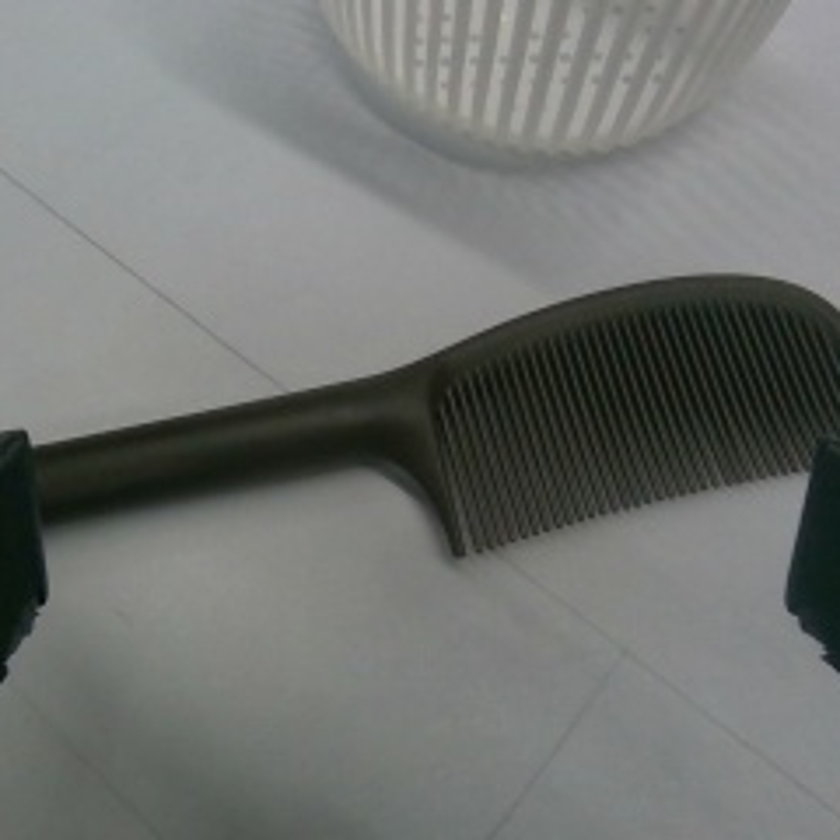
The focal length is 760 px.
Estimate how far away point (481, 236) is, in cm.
19.8
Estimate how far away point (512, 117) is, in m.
0.184
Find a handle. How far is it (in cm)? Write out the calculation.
Pixel: (309, 428)
Endpoints: (212, 412), (225, 480)
Apparent span = sqrt((225 - 212)^2 + (480 - 412)^2) = 69 px
Physical span: about 1.6 cm
Distance from the camera = focal length * physical span / apparent span = 760 * 1.6 / 69 = 17.6 cm
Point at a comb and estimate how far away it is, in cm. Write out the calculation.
Pixel: (666, 390)
Endpoints: (440, 355), (489, 548)
Apparent span = sqrt((489 - 440)^2 + (548 - 355)^2) = 199 px
Physical span: about 4.5 cm
Distance from the camera = focal length * physical span / apparent span = 760 * 4.5 / 199 = 17.2 cm
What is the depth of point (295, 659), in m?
0.168
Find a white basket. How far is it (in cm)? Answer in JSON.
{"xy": [526, 78], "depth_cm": 17.2}
